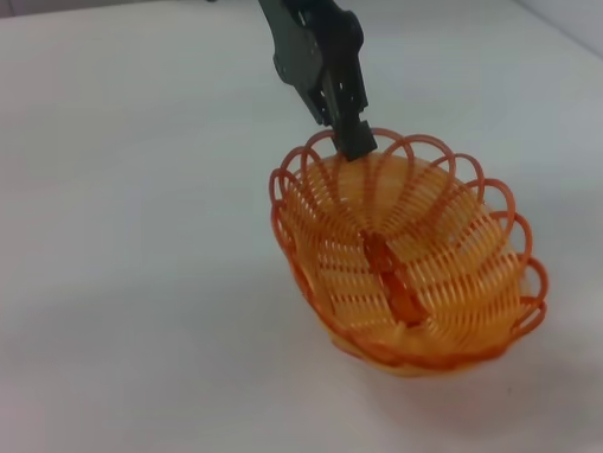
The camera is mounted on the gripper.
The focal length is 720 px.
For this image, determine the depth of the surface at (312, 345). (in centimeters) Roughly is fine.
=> 38 centimeters
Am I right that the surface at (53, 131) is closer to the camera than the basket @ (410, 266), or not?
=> no
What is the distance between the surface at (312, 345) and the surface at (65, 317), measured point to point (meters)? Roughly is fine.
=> 0.14 meters
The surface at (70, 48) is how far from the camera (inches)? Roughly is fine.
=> 29 inches
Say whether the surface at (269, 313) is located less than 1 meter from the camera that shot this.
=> yes
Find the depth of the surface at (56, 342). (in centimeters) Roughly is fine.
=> 39 centimeters
